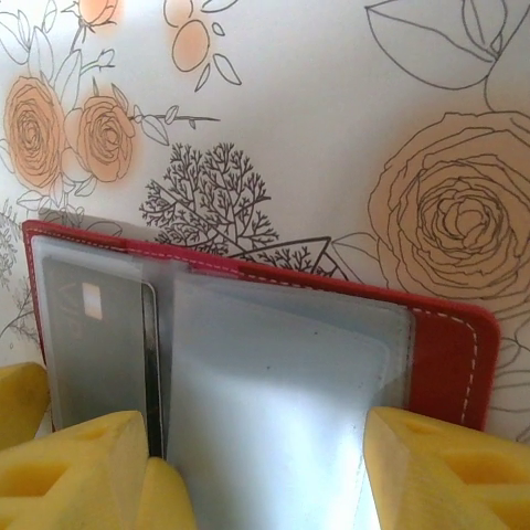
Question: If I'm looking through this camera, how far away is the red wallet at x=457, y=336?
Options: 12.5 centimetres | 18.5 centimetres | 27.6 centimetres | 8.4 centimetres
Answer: 8.4 centimetres

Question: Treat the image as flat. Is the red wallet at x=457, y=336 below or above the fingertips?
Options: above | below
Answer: above

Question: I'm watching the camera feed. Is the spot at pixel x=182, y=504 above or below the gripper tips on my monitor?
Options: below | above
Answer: below

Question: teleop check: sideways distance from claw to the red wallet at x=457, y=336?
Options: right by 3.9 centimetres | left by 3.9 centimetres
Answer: right by 3.9 centimetres

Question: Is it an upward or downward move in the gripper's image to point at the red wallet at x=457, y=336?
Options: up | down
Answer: up

